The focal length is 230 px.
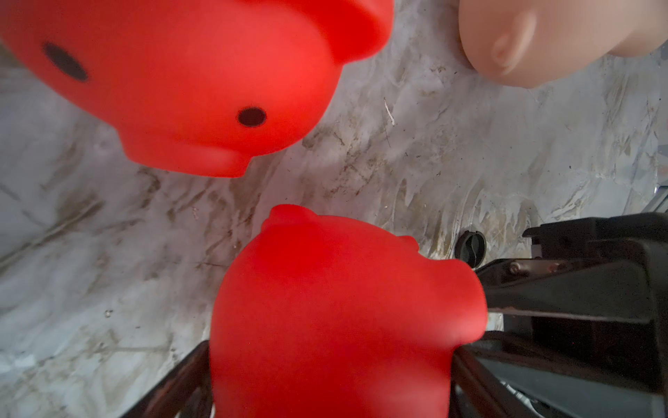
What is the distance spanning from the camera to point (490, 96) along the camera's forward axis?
0.212 metres

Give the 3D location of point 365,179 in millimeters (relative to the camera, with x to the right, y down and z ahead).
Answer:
(26, -26, 172)

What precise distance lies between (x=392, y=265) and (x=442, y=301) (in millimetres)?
19

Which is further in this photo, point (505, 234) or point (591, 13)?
point (505, 234)

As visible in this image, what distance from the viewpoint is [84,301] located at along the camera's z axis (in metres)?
0.117

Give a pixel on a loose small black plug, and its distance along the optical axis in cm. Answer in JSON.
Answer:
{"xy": [470, 248], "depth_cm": 22.1}

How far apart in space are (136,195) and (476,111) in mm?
256

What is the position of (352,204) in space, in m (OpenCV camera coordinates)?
(0.016, -0.008, 0.170)

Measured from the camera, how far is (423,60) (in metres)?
0.178

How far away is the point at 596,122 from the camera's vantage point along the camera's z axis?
0.957 feet

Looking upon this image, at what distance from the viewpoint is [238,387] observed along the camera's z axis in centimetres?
7.1

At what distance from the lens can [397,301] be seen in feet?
0.243

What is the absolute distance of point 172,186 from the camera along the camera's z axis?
12.5 cm

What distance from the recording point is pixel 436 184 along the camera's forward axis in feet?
0.656

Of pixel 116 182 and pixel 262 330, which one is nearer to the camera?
pixel 262 330

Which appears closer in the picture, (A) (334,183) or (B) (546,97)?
(A) (334,183)

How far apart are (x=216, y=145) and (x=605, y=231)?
17.8 centimetres

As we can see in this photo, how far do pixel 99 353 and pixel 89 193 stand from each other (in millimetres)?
78
